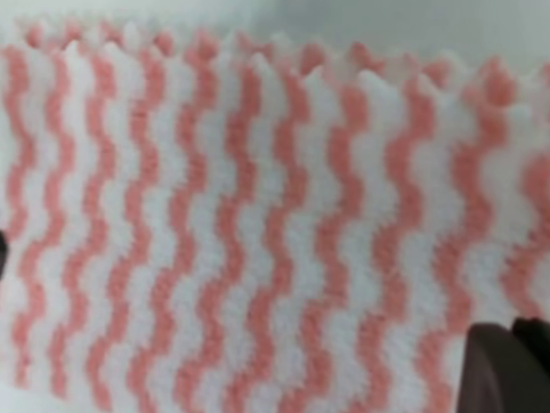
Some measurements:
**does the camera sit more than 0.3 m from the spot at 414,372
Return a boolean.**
False

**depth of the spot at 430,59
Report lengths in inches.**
6.7 in

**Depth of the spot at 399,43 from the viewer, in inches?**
6.8 in

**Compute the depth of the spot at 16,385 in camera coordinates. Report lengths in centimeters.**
21.5 cm

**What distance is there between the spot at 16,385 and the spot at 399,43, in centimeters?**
15.3 cm

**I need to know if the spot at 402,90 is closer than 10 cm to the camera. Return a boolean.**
False

